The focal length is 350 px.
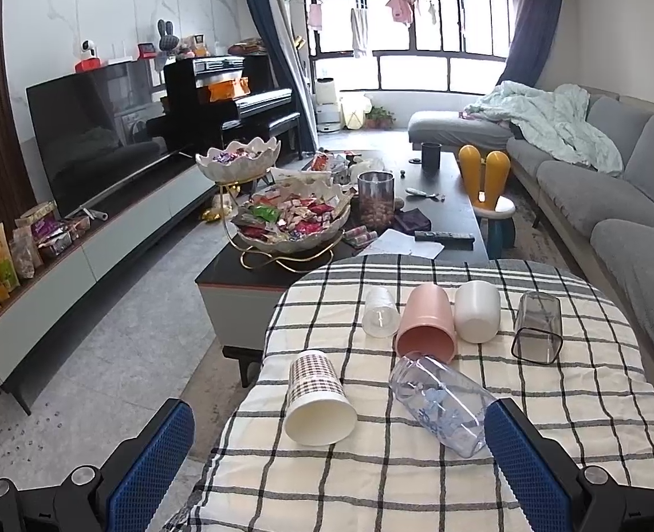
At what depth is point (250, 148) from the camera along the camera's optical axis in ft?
2.694

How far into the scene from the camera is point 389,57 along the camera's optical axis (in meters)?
3.999

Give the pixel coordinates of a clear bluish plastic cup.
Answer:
[440, 405]

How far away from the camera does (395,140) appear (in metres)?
3.674

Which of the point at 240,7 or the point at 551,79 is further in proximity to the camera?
the point at 240,7

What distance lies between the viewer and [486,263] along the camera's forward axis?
60.0 centimetres

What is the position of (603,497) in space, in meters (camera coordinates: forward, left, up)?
(0.045, -0.060, -0.048)

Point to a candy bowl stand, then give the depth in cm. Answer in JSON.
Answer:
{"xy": [285, 218], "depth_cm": 82.2}

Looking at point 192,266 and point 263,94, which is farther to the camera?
point 263,94

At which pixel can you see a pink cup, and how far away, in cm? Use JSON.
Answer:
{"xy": [428, 321], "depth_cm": 38.5}

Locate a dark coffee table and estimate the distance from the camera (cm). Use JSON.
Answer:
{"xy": [457, 222], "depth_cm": 95.8}

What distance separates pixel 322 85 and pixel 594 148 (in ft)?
11.843

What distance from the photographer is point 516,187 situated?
2.208 meters

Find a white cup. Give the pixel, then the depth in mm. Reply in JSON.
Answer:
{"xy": [477, 302], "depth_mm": 427}

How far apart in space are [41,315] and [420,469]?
1.416 meters

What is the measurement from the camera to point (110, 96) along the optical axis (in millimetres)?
1560

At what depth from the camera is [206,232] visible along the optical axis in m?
2.041

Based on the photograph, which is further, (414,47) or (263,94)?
(414,47)

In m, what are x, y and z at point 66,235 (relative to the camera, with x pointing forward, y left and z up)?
(1.188, 1.097, 0.158)

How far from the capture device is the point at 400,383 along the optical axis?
373 mm

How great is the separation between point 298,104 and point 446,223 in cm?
269.7

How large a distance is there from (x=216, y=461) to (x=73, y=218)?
153.9 cm

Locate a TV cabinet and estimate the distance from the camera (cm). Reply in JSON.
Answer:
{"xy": [56, 279], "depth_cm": 110.2}
